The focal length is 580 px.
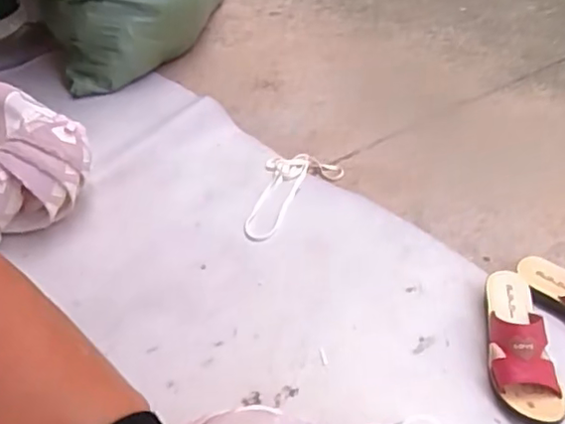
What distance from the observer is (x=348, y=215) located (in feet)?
3.394

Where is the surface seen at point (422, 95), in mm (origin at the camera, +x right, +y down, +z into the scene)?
(331, -274, 1342)

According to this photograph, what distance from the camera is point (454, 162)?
3.793 feet

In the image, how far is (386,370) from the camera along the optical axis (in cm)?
82.8

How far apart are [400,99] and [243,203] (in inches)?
19.29

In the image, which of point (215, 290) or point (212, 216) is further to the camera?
point (212, 216)

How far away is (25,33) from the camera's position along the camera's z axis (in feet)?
5.396

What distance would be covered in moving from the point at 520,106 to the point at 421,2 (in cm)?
53.1

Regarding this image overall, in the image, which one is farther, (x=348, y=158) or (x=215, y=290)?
(x=348, y=158)

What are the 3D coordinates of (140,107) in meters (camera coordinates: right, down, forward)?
(-0.330, -0.245, 1.380)

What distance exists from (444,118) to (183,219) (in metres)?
0.617

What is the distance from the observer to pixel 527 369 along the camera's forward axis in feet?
2.433

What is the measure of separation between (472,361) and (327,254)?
28.3 cm

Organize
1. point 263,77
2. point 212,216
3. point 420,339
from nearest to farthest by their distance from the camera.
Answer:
1. point 420,339
2. point 212,216
3. point 263,77

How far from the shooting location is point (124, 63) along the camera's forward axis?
136.7 cm

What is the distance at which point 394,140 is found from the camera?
1.217m

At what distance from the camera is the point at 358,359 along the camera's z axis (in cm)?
84.2

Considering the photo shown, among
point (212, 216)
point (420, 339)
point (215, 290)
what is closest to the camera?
point (420, 339)

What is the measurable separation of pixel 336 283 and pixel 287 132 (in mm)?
461

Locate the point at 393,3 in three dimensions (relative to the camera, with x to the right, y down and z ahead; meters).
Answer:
(0.321, -0.601, 1.632)

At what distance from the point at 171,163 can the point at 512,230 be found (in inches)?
26.87

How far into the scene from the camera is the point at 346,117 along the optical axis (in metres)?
1.281

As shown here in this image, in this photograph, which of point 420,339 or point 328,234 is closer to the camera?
point 420,339
